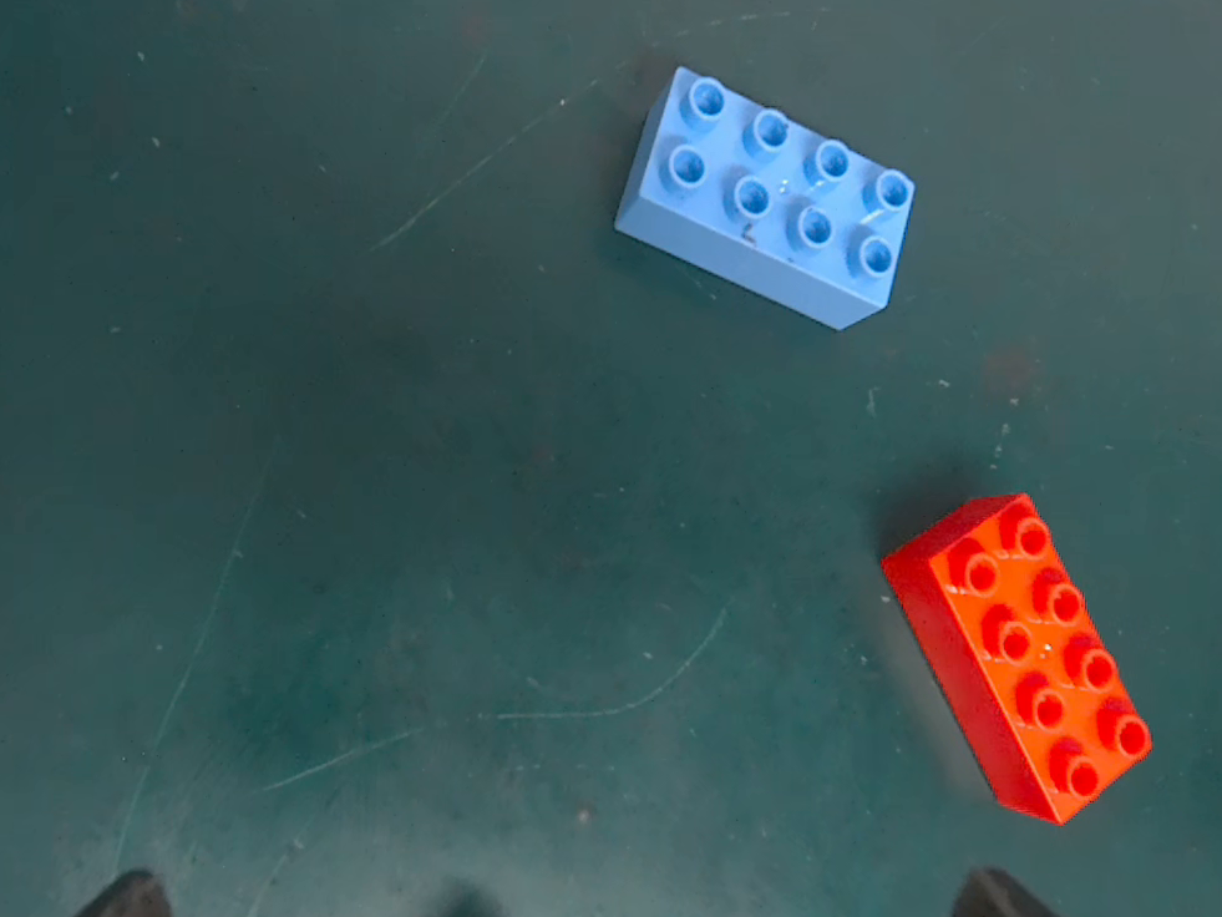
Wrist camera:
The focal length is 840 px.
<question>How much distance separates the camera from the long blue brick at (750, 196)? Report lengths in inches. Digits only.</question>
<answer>7</answer>
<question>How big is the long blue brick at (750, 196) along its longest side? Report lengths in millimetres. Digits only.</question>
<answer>64</answer>
